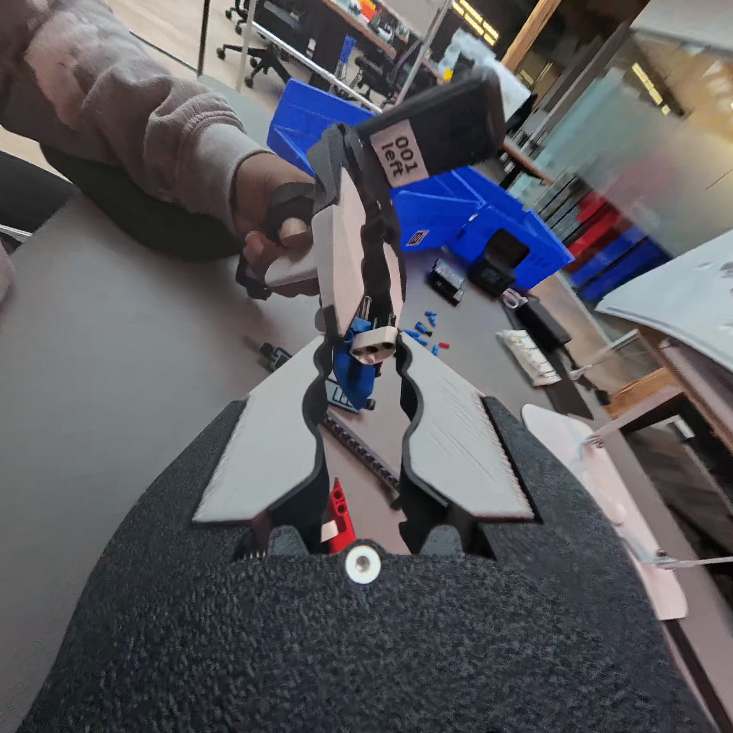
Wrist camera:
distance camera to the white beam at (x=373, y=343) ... 0.131 metres
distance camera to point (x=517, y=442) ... 0.080 metres
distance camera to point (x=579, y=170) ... 4.595 metres
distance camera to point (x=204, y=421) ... 0.197 metres
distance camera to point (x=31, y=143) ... 1.155 metres
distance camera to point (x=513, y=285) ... 0.694 metres
